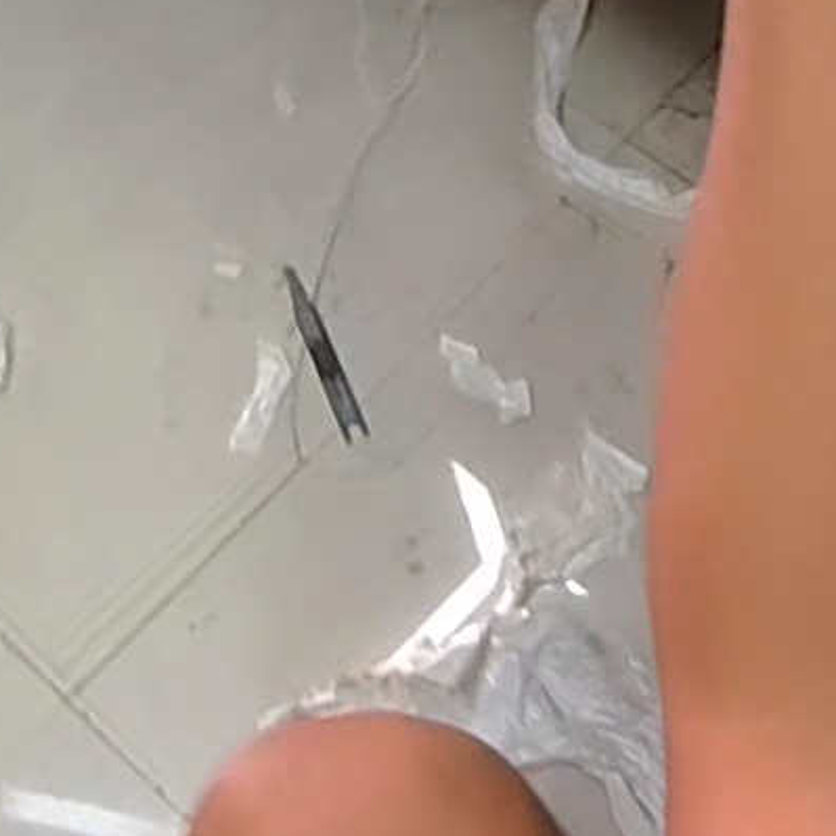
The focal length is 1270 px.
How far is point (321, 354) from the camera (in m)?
0.956
